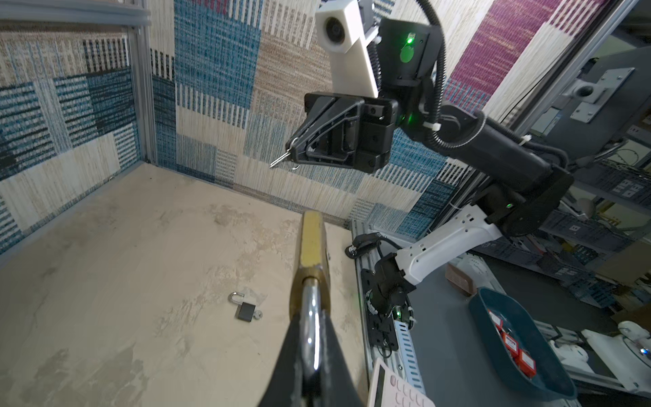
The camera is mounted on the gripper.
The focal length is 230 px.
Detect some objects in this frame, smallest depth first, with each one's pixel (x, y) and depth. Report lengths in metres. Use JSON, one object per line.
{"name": "black padlock", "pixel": [246, 311], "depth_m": 0.471}
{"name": "red and white box", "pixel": [526, 364], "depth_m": 0.592}
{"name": "red and white box", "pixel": [511, 345], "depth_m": 0.626}

